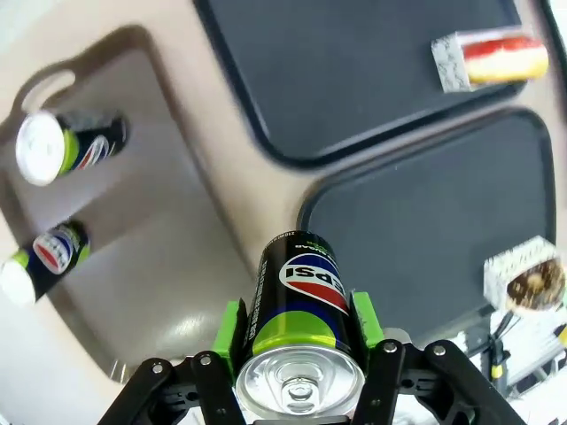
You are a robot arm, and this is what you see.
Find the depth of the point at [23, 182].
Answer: 30.9 centimetres
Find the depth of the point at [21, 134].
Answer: 18.0 centimetres
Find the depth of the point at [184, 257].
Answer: 34.4 centimetres
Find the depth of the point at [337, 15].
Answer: 26.5 centimetres
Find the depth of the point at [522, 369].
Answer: 65.6 centimetres
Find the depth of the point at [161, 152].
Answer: 30.5 centimetres
